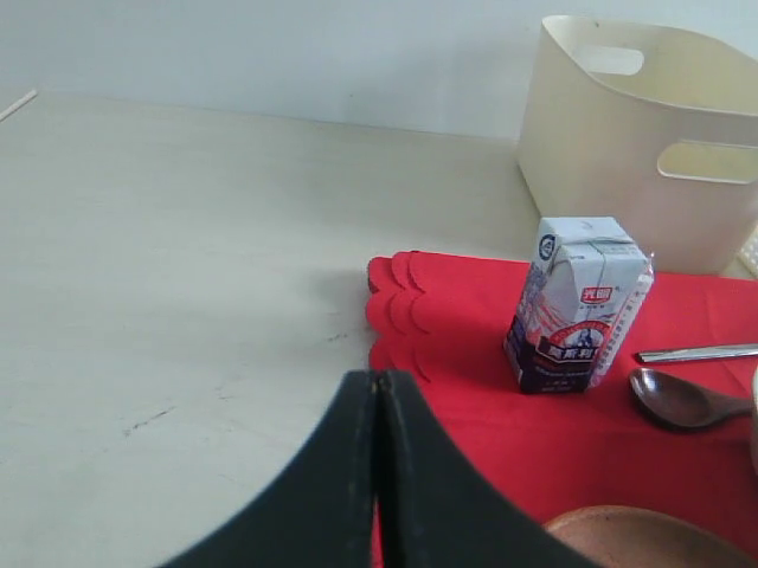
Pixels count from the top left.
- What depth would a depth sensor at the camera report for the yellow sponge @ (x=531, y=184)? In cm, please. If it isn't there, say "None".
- None
- what length is the milk carton
In cm, please. If it isn't there, say "None".
- 10.7cm
- Locate a wooden plate and estimate the distance from the camera (cm). If it isn't there, say "None".
- (x=646, y=539), 27.7cm
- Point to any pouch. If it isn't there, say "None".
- None
- Estimate how far from the lens the spoon @ (x=681, y=401) is. In cm, please. If it isn't there, say "None".
- 35.2cm
